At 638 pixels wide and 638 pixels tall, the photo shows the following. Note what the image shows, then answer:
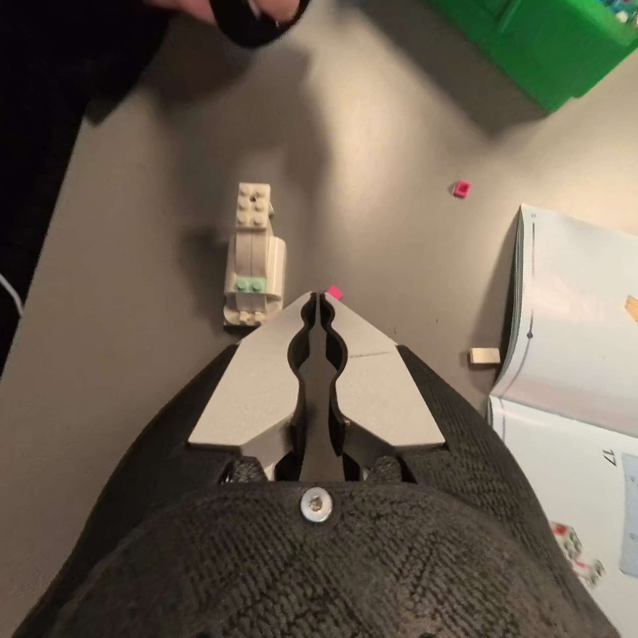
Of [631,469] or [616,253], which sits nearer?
[631,469]

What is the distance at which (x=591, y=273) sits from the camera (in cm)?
15.9

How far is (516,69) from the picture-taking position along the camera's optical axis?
0.177 meters

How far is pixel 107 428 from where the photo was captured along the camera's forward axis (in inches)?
5.61

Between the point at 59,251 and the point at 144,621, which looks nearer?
the point at 144,621

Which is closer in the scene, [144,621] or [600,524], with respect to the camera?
[144,621]

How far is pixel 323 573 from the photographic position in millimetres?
42

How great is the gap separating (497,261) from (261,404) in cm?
16.8

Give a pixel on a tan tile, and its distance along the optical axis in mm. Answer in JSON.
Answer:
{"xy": [484, 355], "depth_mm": 151}

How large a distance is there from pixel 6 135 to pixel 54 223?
0.044 m

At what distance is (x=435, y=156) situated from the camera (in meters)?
0.177

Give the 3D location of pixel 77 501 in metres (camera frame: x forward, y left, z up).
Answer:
(0.136, 0.123, -0.093)

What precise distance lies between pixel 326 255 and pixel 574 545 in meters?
0.196

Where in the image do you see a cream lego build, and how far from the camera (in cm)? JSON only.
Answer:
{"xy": [254, 262], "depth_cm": 14.1}

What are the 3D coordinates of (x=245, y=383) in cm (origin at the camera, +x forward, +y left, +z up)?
(8.1, 2.2, -1.9)

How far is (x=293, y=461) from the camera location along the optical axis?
14.2 centimetres

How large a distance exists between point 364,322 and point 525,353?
99mm

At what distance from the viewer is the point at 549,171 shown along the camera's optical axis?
17.8 centimetres

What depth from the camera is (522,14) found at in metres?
0.151
